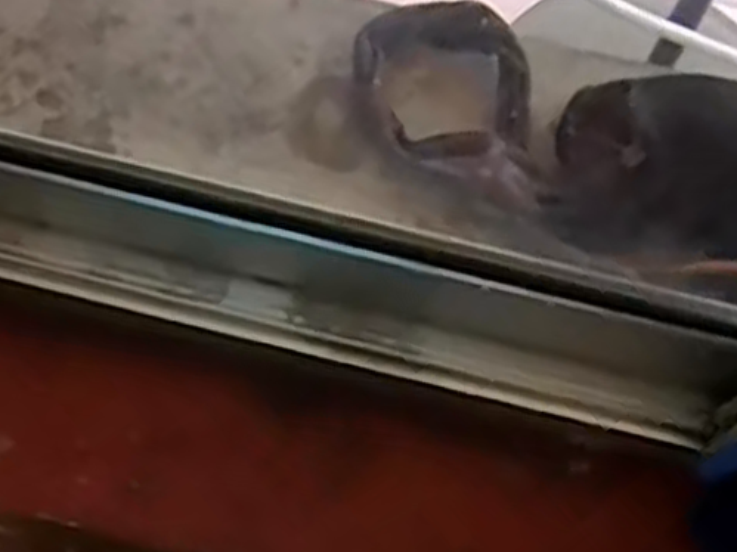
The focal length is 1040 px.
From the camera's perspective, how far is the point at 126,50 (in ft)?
1.973

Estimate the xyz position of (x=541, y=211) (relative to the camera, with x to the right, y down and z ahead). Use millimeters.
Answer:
(89, -32, 543)

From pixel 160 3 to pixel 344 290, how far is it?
207mm

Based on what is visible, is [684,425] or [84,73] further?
[84,73]

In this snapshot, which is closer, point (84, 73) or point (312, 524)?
point (312, 524)

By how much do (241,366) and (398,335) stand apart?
0.279 ft

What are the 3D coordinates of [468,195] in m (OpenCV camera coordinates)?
(0.053, -0.041, 0.565)

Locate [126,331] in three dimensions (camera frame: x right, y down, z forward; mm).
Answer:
(-126, 30, 543)

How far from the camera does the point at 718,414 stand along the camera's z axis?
0.510m

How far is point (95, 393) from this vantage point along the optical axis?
0.540 metres

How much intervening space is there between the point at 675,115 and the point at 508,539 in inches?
9.36

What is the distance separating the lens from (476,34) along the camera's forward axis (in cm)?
59.3

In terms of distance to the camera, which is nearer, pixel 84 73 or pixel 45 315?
pixel 45 315

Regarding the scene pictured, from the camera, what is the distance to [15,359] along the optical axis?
53.8cm

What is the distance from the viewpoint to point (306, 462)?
510mm

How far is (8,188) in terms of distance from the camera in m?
0.548

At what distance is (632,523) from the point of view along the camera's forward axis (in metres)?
0.507

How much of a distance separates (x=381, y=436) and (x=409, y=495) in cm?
3.3

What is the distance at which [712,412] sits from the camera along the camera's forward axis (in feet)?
1.684

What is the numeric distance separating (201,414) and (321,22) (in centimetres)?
23.1

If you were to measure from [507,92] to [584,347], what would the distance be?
15.0 cm
